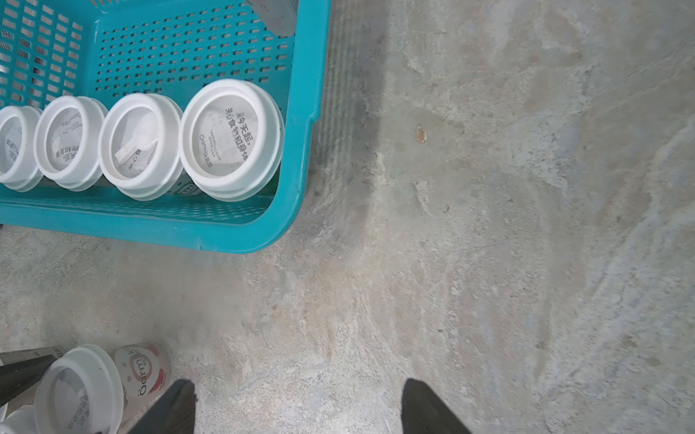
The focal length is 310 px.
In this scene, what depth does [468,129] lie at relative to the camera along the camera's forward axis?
9.25 inches

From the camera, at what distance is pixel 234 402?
0.250 m

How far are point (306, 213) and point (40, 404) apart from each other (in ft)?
0.804

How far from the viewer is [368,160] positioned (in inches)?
9.73

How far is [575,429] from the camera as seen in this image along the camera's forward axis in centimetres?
20.7

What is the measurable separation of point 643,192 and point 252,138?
0.774 ft

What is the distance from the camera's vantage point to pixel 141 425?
0.211 feet

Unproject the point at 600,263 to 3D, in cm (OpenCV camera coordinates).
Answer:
(14.9, 2.6, 21.3)

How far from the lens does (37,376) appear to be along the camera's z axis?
208mm

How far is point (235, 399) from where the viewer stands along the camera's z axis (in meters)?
0.251

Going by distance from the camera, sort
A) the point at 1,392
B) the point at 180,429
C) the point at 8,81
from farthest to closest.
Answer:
1. the point at 8,81
2. the point at 1,392
3. the point at 180,429

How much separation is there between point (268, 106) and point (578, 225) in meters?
0.204

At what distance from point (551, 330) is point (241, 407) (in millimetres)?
232

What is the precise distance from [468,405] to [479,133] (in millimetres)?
171

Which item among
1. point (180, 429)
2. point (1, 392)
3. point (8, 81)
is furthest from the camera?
point (8, 81)

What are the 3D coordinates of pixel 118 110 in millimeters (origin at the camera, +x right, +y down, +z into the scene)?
(-171, -74, 204)

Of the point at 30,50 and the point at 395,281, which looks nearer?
the point at 395,281

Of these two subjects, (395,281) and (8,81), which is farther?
(8,81)

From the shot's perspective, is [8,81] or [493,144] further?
[8,81]

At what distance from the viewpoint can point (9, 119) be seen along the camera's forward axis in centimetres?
23.4

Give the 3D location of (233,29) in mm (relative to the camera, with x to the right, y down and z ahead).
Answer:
(-112, -170, 284)

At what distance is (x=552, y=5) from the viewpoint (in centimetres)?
23.2

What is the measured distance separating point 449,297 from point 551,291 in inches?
2.31
